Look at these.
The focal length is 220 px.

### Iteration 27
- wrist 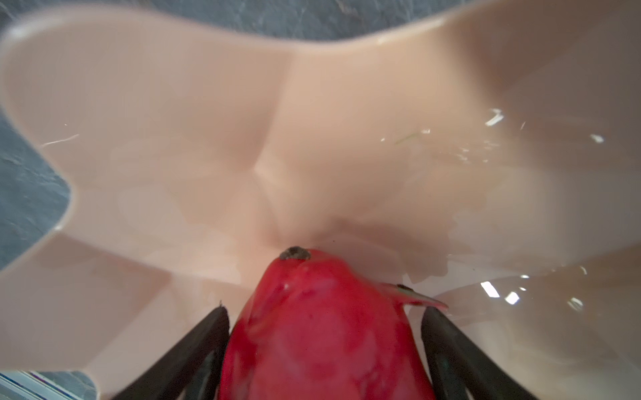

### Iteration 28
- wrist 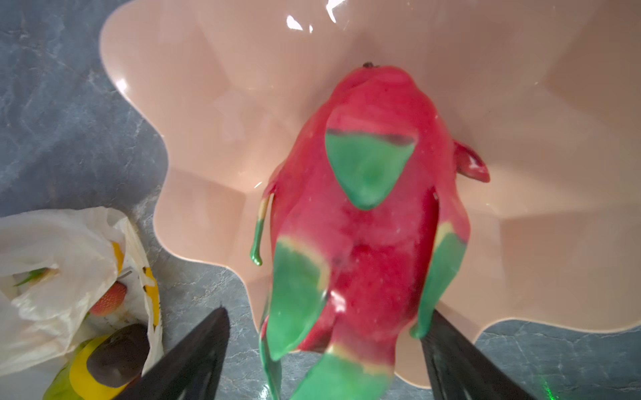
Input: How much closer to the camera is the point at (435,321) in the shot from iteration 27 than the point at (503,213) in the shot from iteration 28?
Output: 5.0 cm
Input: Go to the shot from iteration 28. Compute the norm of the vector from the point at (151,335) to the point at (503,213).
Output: 31.5 cm
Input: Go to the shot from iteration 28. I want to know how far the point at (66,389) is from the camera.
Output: 31.1 cm
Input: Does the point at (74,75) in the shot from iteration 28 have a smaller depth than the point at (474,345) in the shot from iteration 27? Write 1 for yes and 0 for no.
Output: 0
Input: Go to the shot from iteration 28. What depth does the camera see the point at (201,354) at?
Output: 7.4 cm
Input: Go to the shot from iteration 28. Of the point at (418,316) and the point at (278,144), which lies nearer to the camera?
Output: the point at (418,316)
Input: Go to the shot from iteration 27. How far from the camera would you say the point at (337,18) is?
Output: 8.7 cm
